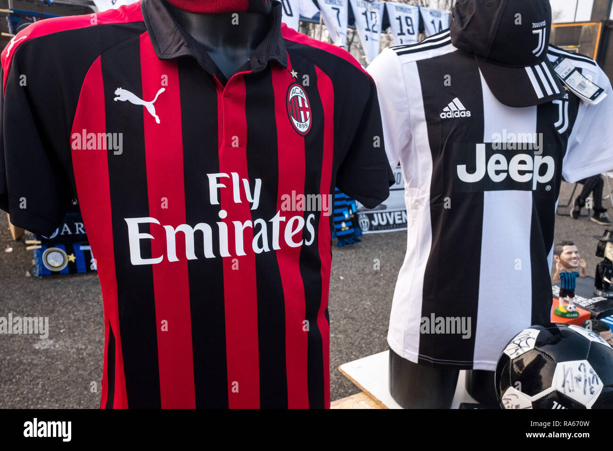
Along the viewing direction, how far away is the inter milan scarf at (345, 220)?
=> Somewhere near 267.3cm.
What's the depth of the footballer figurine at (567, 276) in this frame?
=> It's 133.6cm away.
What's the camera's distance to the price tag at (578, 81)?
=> About 102.1cm.
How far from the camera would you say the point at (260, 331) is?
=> Looks like 76.0cm.
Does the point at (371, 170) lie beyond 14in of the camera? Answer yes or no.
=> yes
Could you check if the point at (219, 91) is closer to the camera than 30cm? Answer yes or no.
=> no
